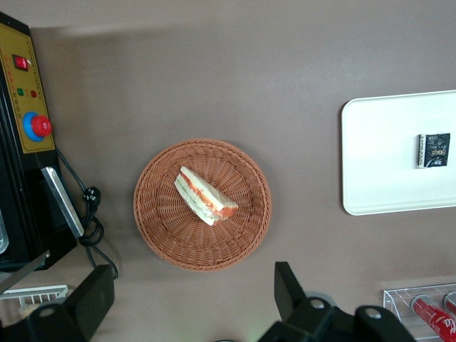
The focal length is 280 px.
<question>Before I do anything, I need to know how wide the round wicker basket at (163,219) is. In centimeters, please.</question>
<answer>About 29 cm</answer>
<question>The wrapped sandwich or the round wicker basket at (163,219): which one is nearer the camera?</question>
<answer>The wrapped sandwich</answer>
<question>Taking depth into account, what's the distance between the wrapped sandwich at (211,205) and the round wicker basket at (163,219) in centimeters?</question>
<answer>About 17 cm</answer>
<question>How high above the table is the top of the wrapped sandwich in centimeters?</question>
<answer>About 13 cm</answer>
